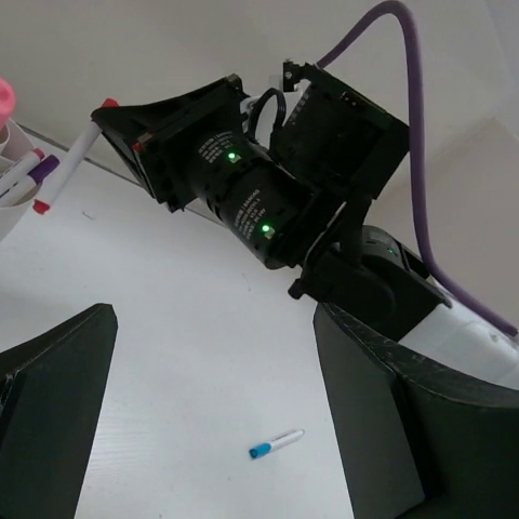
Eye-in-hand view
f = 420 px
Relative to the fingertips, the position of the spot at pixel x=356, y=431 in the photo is lower.
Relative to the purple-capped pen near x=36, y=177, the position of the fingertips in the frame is lower.
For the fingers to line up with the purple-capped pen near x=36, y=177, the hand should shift 17.0 cm to the left.
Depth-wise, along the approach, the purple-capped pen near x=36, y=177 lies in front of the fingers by 22.3 cm.
